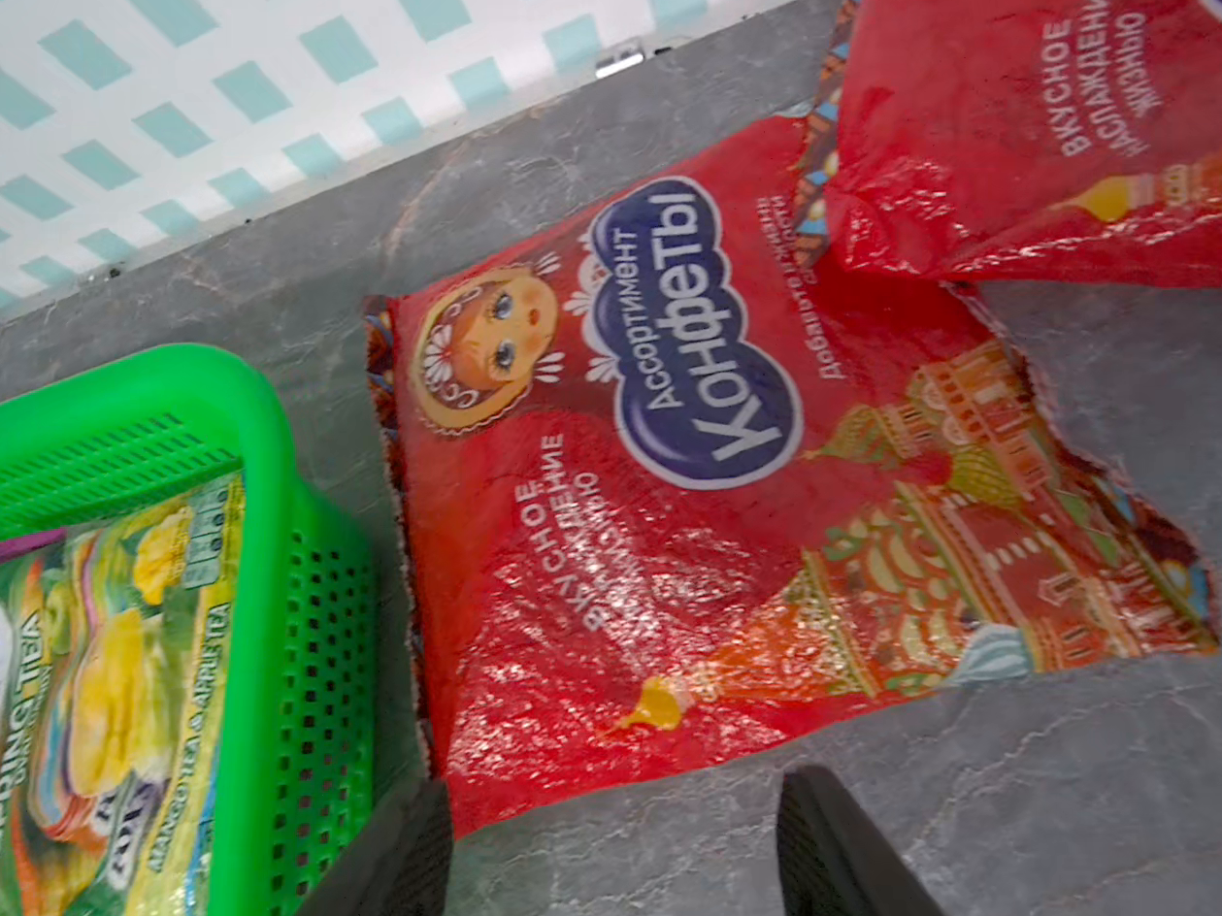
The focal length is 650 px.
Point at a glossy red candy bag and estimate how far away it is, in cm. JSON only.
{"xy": [753, 512], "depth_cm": 19.9}
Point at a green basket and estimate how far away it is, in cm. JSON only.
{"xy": [164, 419], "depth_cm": 24.4}
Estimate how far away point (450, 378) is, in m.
0.251
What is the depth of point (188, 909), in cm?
18.1
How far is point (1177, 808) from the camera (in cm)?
18.0
